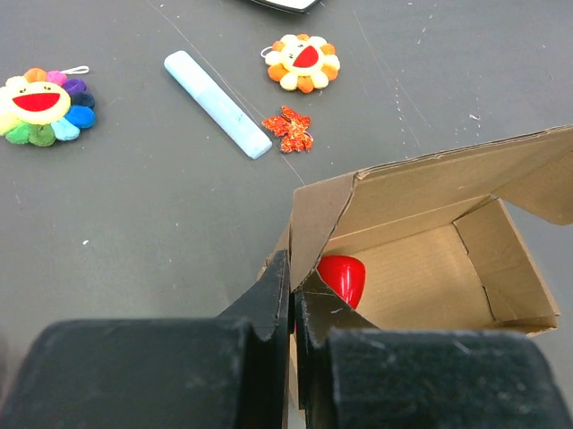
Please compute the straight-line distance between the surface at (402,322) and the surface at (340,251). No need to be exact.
7 cm

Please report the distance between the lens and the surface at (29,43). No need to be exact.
30 cm

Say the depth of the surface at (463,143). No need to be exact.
34 cm

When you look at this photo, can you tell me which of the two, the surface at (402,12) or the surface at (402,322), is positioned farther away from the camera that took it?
the surface at (402,12)

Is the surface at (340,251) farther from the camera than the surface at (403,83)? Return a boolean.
false

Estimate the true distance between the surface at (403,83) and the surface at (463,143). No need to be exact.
9 cm

